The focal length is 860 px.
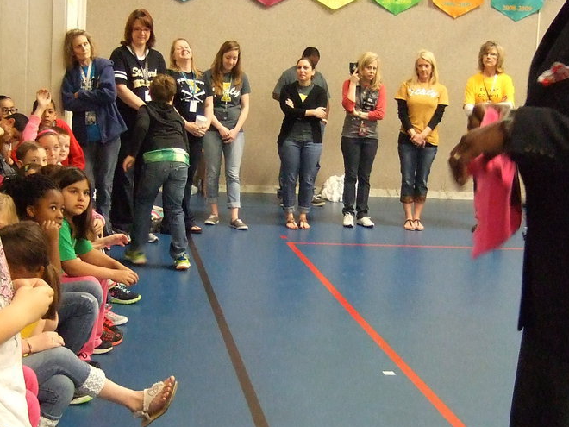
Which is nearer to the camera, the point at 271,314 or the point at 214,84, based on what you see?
the point at 271,314

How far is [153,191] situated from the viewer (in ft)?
18.6

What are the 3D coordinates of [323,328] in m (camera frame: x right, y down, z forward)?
(0.20, 0.59, 4.45)

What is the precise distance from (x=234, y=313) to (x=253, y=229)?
258cm

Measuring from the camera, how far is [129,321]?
441 cm

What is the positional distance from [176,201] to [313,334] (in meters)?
1.75

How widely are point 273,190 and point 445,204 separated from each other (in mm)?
1912

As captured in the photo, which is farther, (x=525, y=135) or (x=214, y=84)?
(x=214, y=84)

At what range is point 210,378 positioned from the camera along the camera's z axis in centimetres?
365

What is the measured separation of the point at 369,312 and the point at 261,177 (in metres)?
5.10

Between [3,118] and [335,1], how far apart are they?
513cm

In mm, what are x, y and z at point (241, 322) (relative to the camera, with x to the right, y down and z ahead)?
(-223, 565, 4493)

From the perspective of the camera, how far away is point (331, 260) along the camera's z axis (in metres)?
6.16

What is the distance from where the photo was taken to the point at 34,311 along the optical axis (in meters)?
1.70

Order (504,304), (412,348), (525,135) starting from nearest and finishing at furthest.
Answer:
(525,135), (412,348), (504,304)

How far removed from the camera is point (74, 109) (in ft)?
20.3

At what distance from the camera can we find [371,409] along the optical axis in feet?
11.1

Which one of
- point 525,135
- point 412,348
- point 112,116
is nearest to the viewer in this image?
point 525,135

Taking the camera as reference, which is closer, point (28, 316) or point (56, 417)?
point (28, 316)

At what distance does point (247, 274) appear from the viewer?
5.56 meters

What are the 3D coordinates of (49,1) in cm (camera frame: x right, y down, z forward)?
(-177, -160, 642)

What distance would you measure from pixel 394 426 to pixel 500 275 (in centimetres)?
296

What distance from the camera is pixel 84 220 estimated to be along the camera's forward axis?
3.81m
